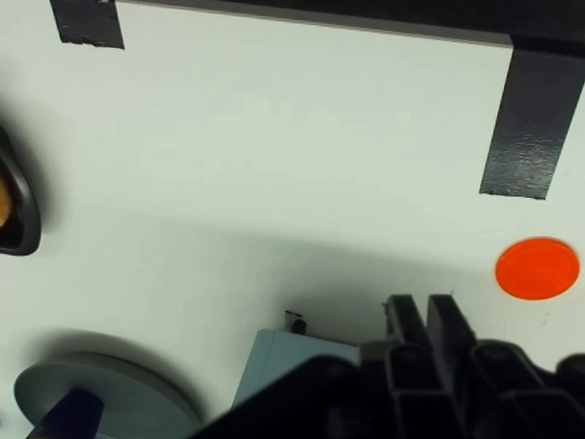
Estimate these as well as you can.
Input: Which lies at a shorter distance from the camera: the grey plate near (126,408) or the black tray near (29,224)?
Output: black tray
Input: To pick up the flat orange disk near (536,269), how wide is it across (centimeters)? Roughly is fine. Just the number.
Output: 7
